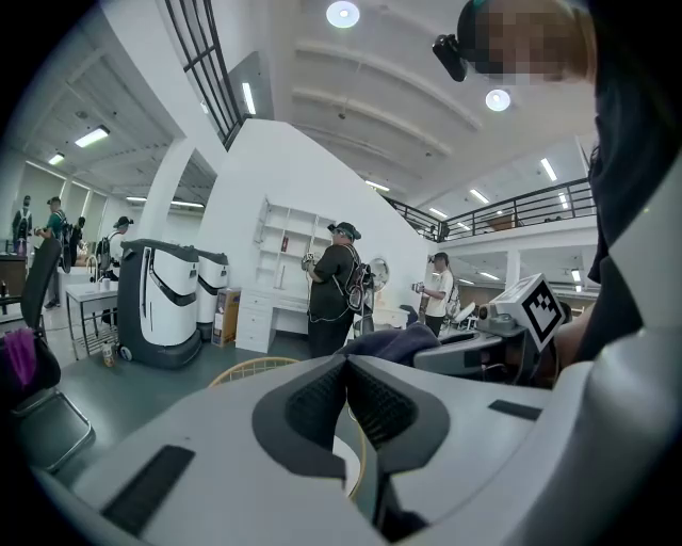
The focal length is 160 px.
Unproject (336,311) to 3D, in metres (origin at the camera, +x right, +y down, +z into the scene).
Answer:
(-0.058, 0.304, 1.321)

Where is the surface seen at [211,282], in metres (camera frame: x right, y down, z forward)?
(-1.531, 0.076, 1.572)

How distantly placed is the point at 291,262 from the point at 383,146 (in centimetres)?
517.7

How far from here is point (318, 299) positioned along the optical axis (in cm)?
134.9

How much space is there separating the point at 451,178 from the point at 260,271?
19.968 feet

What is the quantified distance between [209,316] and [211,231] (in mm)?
1274

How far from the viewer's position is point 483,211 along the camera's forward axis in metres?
3.52

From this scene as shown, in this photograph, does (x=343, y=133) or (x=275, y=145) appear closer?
(x=275, y=145)

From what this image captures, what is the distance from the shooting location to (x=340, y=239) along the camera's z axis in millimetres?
1458

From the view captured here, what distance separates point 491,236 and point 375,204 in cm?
288.8

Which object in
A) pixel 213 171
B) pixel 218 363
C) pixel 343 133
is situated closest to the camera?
pixel 218 363

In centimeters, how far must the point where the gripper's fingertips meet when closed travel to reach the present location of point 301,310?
180.7

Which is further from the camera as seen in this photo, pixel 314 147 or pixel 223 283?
pixel 314 147

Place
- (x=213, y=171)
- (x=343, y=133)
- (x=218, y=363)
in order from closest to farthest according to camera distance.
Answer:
(x=218, y=363) < (x=213, y=171) < (x=343, y=133)

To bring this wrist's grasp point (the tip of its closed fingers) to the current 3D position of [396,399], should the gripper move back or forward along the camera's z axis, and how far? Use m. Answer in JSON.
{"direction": "back", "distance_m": 0.045}

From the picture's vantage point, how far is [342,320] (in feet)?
4.43

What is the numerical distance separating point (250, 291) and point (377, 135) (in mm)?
5649

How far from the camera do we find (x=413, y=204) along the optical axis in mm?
6241

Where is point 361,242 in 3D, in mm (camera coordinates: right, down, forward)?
(290, -511, 2460)

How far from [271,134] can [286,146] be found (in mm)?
403

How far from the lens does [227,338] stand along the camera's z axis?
5.311 ft

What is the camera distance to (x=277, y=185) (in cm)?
214.5

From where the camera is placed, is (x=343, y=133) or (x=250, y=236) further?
(x=343, y=133)

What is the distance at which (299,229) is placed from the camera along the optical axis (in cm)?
218.7

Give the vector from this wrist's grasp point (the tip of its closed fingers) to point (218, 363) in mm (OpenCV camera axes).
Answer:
(-1248, 824, 1148)

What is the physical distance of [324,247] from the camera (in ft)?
7.51

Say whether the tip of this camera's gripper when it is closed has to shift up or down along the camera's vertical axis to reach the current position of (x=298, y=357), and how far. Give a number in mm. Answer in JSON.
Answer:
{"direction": "down", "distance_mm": 951}
